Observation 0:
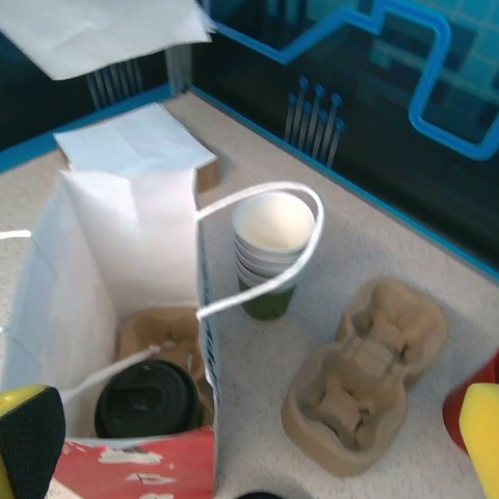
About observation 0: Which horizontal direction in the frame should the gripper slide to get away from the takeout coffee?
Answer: Right.
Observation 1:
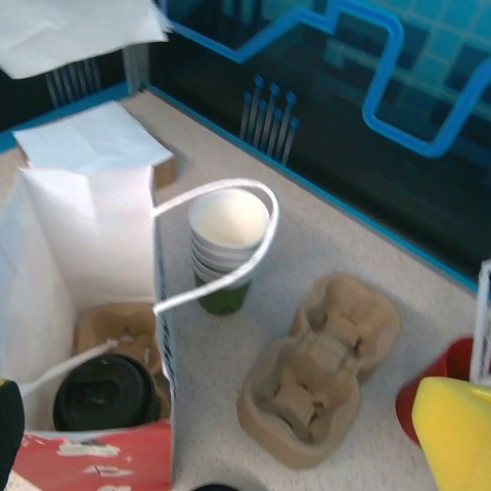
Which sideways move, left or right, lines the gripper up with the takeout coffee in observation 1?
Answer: Left.
